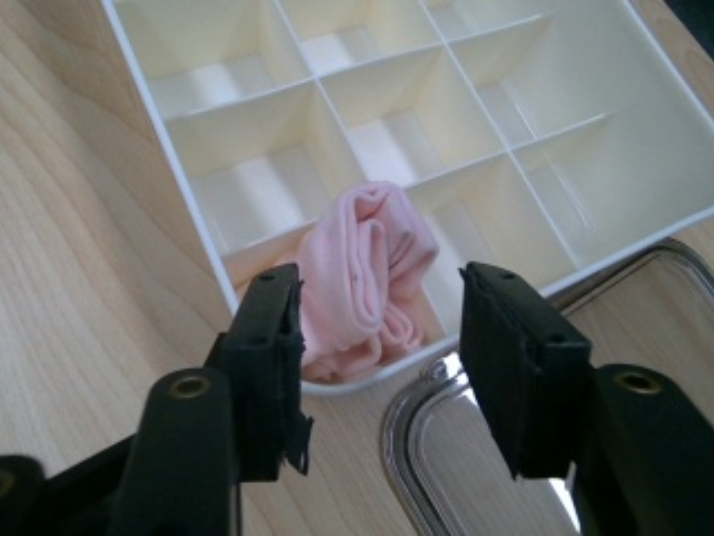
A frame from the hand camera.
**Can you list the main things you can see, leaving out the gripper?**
Pink cloth, white divided tray, shiny metal tray, wood-grain surface

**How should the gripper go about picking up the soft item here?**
Pinch its raised folds gently and lift it straight up so it clears the compartment walls.

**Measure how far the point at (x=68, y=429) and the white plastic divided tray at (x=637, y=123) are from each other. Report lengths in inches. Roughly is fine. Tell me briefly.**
11 inches

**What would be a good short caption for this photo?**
Gripper over folded pink cloth

